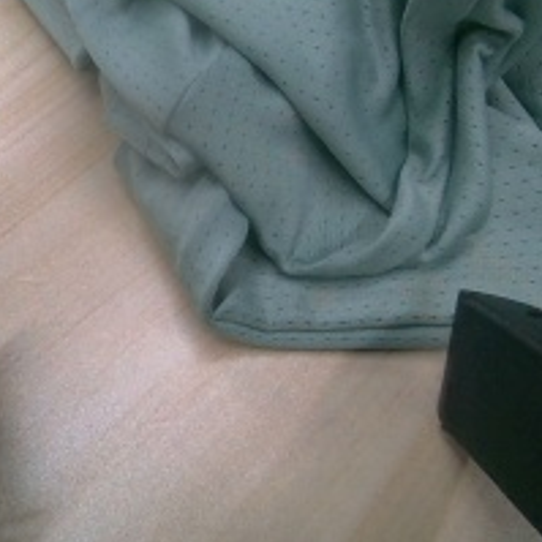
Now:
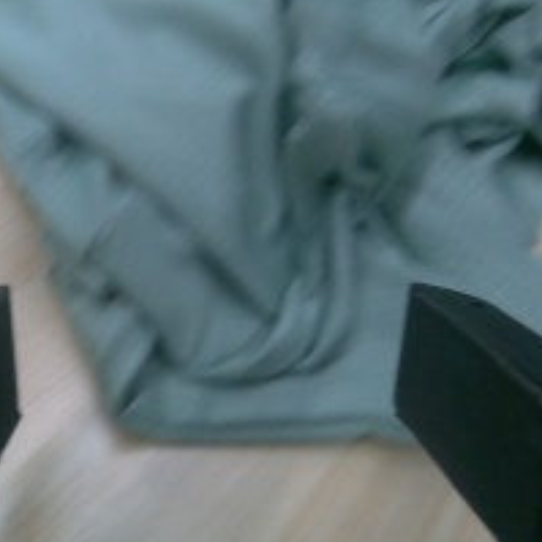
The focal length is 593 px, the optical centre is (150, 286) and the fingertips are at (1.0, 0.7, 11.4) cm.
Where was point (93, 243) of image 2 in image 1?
[174, 111]
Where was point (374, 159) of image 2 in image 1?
out of view
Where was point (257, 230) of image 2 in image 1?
[367, 97]
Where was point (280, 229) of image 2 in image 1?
[394, 96]
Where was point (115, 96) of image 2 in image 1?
out of view
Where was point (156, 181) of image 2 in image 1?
[245, 36]
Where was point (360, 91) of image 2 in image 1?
out of view
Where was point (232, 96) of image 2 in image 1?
out of view
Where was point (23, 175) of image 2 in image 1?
[83, 39]
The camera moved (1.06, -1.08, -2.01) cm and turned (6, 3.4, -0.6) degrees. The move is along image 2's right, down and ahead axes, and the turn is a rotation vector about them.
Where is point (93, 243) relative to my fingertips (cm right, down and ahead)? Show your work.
In image 1: (174, 111)
Lens distortion: small
Corrected for the turn = (174, 111) rotated by (-6, -3.4, 0.6) degrees = (140, 177)
Disparity in y = 177 - 243 = -66 px
Pixels from centre = 177 - 286 = -109 px
Depth = (focal length * move down - pixels from centre * move ahead) / disparity = (593 * (-1.08) - (-109) * (-2.01)) / (-66) = (-640.44 - 219.09) / (-66) = -859.53 / (-66) = 13.0 cm
Right of the camera = (x - centre x) * depth / focal length = (93 - 150) * 13.0 / 593 = -1.2 cm
Down from the camera = (y - centre y) * depth / focal length = (243 - 286) * 13.0 / 593 = -0.9 cm
Offset = (right, down, depth) - fingertips = (-1.2, -0.9, 13.0) - (1.0, 0.7, 11.4) = (-2.2, -1.6, 1.6) cm
Would the fingertips close on that exact spot? no
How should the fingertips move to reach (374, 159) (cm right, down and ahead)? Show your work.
In image 1: out of view, so can't triangulate
Estimated depth ≈ 14.4 cm
Right of the camera = (x - centre x) * depth / focal length = (374 - 150) * 14.4 / 593 = 5.4 cm
Down from the camera = (y - centre y) * depth / focal length = (159 - 286) * 14.4 / 593 = -3.1 cm
Offset = (right, down, depth) - fingertips = (5.4, -3.1, 14.4) - (1.0, 0.7, 11.4) = (4.4, -3.8, 3.0) cm
Would the fingertips close on that exact spot? no
